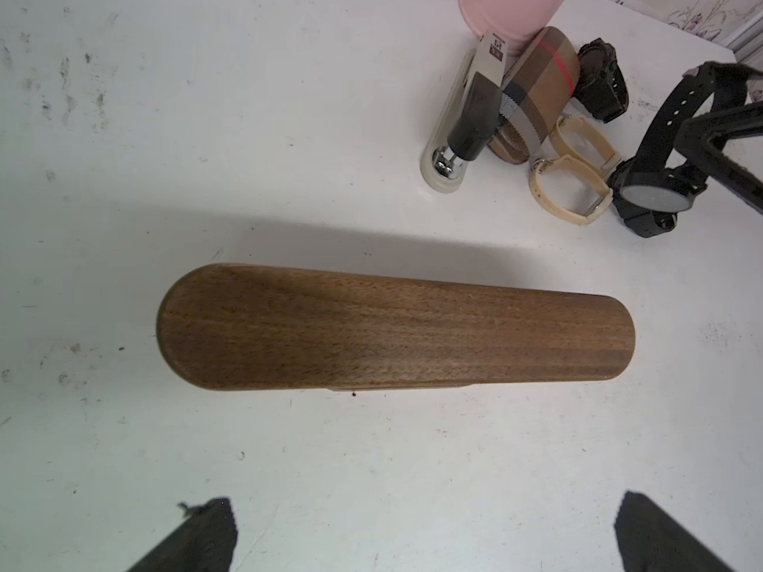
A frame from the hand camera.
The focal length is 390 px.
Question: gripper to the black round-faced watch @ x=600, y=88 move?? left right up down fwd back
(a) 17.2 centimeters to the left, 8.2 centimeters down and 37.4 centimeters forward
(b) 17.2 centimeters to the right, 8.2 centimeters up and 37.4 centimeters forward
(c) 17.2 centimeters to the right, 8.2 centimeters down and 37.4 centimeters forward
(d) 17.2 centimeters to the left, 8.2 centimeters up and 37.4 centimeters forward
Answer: (b)

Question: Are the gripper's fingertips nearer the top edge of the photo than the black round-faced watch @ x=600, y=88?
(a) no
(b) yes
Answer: (a)

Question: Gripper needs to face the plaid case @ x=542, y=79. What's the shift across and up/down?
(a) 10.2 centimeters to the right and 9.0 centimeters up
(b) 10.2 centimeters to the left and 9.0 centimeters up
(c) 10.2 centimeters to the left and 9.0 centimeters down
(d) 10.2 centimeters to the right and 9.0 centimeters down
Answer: (a)

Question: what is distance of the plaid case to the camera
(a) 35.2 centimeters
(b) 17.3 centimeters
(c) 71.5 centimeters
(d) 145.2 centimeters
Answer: (a)

